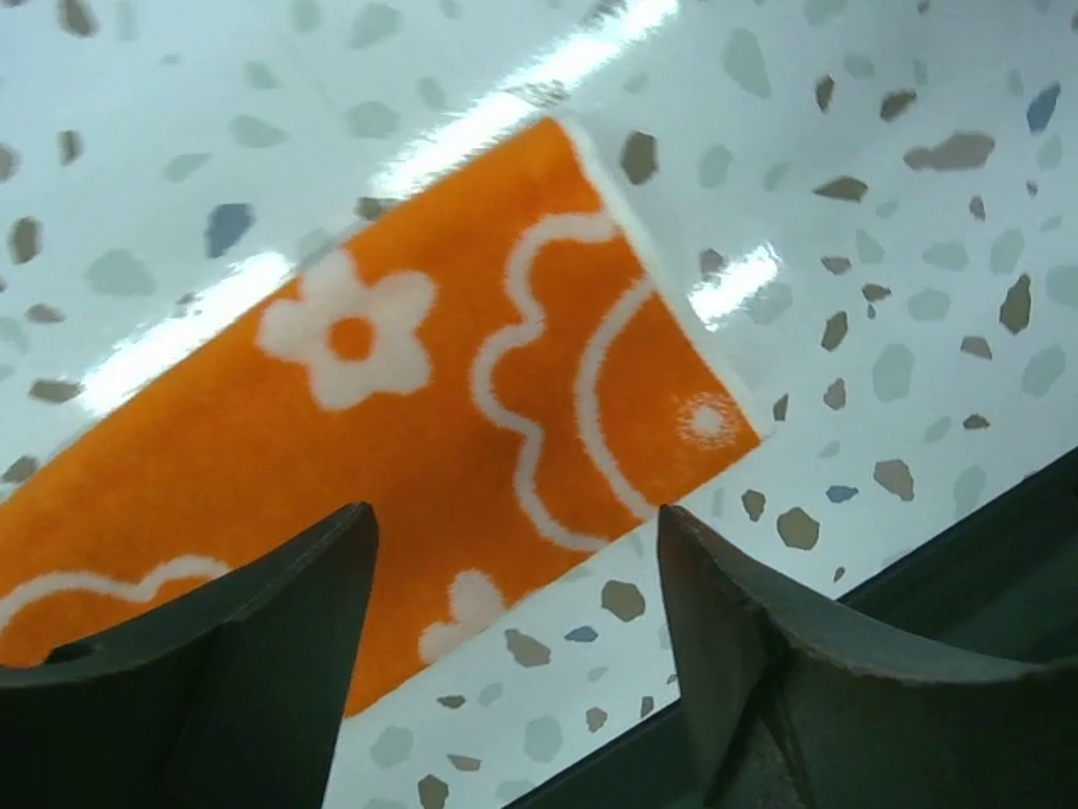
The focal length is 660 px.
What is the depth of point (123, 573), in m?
0.21
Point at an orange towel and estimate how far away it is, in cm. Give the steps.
Location: (480, 371)
Endpoints: (235, 324), (450, 649)
Size in pixels = sqrt((450 - 235)**2 + (649 - 324)**2) = 390 px
Physical size ~ 12.6 cm
Depth = focal length * physical size / size in pixels = 660 * 12.6 / 390 = 21.3 cm
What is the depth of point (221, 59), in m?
0.19
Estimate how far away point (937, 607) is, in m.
0.26
